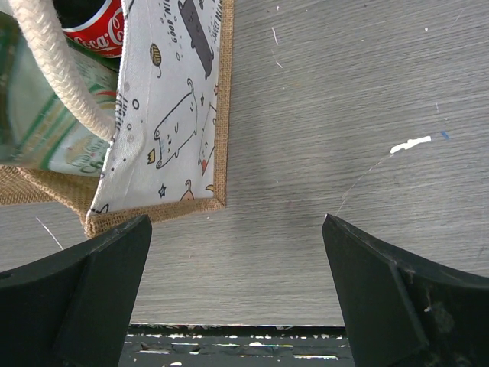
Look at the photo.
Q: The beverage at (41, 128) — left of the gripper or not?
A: yep
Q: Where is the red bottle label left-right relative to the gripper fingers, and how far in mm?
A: 75 millimetres to the left
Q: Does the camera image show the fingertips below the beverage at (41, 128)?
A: yep
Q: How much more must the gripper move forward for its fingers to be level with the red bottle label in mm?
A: 88 millimetres
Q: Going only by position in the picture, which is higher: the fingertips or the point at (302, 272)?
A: the fingertips
